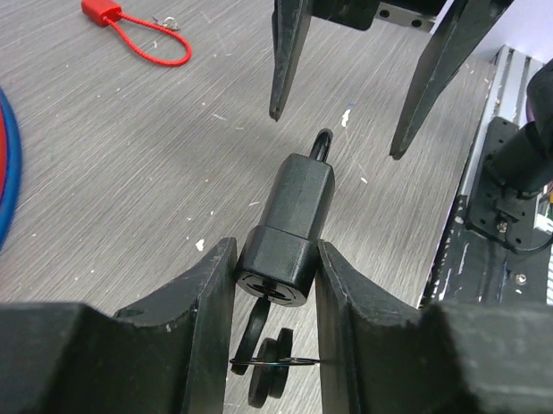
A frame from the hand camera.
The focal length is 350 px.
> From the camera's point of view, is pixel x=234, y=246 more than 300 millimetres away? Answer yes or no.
no
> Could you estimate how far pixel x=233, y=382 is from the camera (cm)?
25.1
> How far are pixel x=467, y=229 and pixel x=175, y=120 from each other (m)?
0.329
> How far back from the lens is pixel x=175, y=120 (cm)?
36.8
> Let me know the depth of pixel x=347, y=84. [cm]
45.2
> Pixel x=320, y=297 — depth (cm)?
11.6
